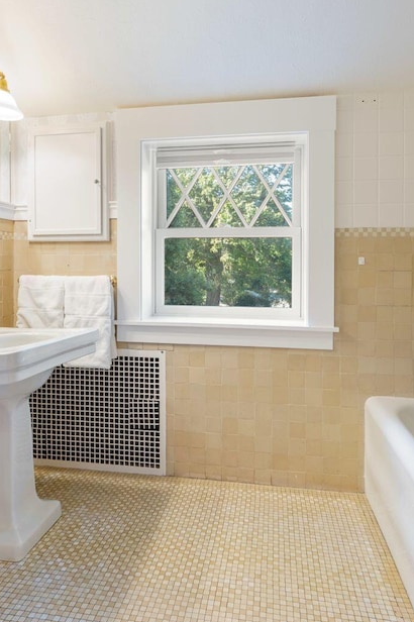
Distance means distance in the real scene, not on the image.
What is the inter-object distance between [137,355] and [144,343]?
8cm

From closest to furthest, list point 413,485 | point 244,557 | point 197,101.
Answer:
point 413,485
point 244,557
point 197,101

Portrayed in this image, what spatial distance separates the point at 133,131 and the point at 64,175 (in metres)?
0.44

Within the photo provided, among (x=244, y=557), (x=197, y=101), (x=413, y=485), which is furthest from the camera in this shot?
(x=197, y=101)

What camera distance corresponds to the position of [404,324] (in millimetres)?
2131

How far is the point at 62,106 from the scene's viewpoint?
2.19 metres

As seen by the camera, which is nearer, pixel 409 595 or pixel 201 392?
pixel 409 595

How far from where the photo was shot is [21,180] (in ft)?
7.59

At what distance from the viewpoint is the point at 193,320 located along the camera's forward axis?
2345 mm

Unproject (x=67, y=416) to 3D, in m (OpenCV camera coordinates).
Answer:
(-0.77, 0.56, 2.44)

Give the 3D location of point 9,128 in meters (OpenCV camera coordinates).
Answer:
(-1.07, -0.99, 2.23)

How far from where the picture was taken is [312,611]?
152cm

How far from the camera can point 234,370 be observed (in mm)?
2261

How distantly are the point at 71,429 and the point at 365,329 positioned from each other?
1630mm

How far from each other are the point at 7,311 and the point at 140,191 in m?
0.99

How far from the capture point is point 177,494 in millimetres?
2209

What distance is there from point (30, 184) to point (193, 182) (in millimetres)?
885

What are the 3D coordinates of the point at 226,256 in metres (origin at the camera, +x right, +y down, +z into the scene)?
(0.11, -0.31, 2.40)

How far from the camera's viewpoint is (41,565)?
170 centimetres

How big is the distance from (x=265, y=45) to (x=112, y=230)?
3.80 feet

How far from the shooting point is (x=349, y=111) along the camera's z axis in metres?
2.04

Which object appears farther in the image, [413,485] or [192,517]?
[192,517]
